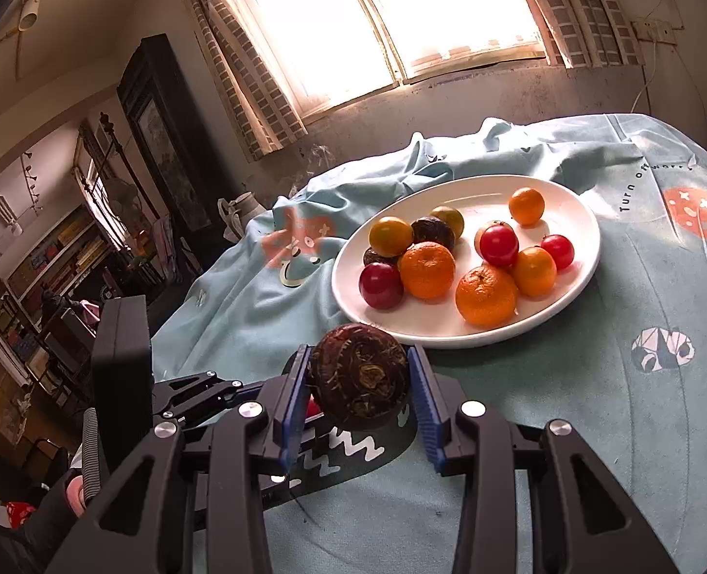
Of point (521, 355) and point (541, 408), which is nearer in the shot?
point (541, 408)

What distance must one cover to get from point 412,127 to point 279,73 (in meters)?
0.643

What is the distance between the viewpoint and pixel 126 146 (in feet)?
4.885

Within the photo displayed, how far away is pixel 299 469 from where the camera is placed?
0.182 meters

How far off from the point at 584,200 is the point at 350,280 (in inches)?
10.78

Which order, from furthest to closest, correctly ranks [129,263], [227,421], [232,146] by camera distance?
[129,263] → [232,146] → [227,421]

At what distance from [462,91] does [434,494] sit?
1108 mm

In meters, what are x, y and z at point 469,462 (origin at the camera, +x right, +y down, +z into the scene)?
(0.029, 0.045, 0.063)

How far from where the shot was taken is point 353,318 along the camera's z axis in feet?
0.737

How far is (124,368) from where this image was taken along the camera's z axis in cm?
8.7

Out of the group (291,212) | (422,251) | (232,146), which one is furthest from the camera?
(232,146)

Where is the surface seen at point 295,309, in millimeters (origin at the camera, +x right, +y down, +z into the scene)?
(-67, 26, 339)

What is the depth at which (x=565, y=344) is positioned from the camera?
0.158m

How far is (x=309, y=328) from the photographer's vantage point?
0.957 ft

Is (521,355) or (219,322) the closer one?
(521,355)

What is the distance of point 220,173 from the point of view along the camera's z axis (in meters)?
1.490

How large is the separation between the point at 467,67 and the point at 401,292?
0.948 meters

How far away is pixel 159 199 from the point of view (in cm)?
169.1

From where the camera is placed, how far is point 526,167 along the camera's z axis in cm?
32.2

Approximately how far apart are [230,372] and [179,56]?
70.60 inches

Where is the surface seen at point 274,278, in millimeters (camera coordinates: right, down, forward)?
(-107, -11, 397)

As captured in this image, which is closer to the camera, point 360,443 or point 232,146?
point 360,443

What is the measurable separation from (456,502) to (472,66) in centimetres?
110.1
